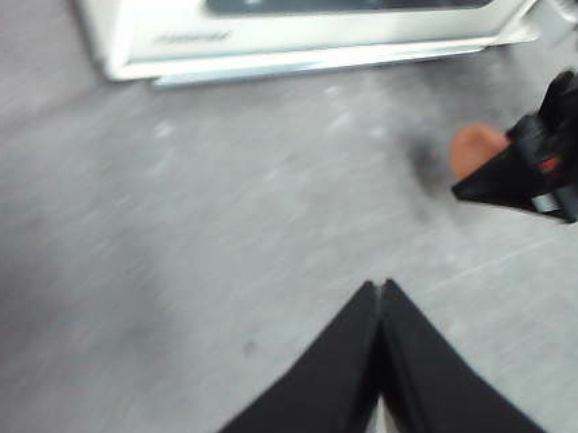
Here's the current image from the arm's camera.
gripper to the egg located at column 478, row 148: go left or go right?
right
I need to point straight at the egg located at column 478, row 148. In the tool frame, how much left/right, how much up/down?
0.065 m right; 0.071 m down
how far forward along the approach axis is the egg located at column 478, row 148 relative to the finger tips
0.278 m
